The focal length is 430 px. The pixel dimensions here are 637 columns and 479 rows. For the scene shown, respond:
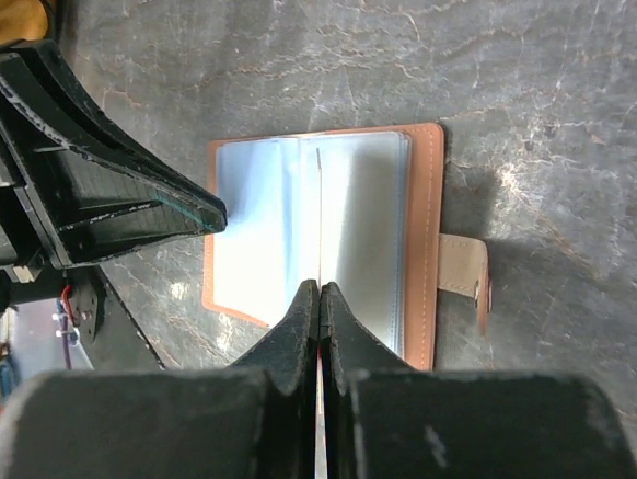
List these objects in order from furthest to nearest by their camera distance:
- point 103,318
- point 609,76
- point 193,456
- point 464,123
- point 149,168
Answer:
point 103,318, point 149,168, point 464,123, point 609,76, point 193,456

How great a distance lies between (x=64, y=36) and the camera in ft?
1.487

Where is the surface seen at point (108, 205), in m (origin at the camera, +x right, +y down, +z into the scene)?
(-0.106, -0.017, 0.217)

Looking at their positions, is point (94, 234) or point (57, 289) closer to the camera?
point (94, 234)

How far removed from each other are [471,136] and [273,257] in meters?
0.117

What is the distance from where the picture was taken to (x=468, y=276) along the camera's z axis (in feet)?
0.516

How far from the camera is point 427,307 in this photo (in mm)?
167

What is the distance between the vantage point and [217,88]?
0.263 meters

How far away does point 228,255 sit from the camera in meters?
0.253

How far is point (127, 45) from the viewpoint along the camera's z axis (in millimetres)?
347

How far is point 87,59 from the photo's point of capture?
41.2 centimetres

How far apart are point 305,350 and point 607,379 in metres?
0.103

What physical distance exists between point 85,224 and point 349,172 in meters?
0.136

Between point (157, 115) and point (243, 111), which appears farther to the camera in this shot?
point (157, 115)

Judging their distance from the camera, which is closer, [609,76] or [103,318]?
[609,76]

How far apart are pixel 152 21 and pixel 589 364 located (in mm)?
338

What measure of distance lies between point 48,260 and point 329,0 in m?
0.187

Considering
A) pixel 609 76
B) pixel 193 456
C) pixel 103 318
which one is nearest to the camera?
pixel 193 456

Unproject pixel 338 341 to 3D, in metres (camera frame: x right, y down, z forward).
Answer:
(0.004, 0.022, 0.092)

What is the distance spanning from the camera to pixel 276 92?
0.225m

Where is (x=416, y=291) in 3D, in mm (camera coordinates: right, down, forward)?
(39, 21, 170)

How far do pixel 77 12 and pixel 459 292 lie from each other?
456 mm

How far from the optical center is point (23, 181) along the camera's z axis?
0.627 feet
